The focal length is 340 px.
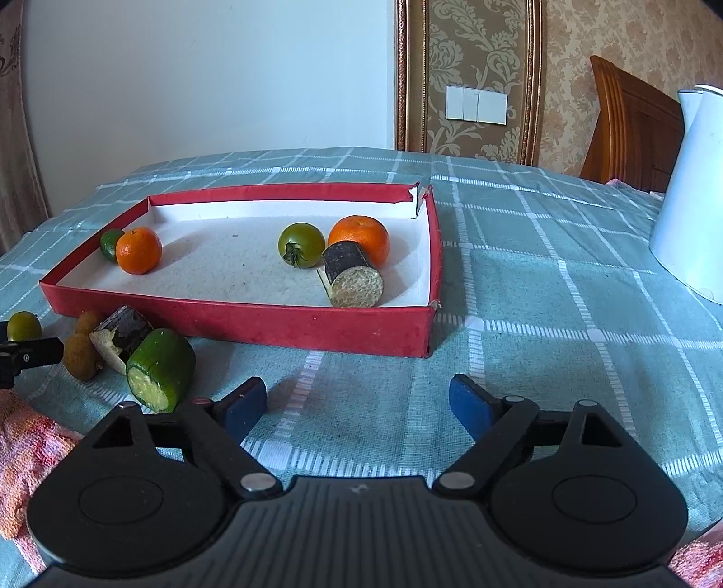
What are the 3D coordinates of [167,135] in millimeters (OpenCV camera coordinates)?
(-557, -483, 783)

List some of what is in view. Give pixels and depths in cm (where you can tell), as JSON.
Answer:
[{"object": "white kettle", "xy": [692, 195]}, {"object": "green tomato", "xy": [301, 244], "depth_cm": 23.7}, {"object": "red tray", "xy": [289, 324], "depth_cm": 17.1}, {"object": "wooden chair", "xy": [633, 131]}]

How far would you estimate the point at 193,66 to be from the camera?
2.220 ft

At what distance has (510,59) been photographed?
2.148ft

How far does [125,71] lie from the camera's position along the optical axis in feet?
2.08

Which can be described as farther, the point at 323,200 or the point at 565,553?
the point at 323,200

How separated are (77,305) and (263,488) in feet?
0.79

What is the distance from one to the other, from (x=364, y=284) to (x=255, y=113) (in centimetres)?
82.1

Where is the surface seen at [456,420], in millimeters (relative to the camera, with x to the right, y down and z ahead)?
(46, 56, 148)

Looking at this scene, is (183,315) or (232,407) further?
(183,315)

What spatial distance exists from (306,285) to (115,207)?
1.410 ft

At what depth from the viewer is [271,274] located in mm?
249

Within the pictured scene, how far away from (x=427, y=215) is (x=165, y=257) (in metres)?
0.24

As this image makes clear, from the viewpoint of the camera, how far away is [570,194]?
43.9cm

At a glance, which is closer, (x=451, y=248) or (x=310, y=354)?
(x=310, y=354)

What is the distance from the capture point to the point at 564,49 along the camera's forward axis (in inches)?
25.75

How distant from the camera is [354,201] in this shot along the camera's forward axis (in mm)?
321

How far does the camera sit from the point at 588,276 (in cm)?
24.7
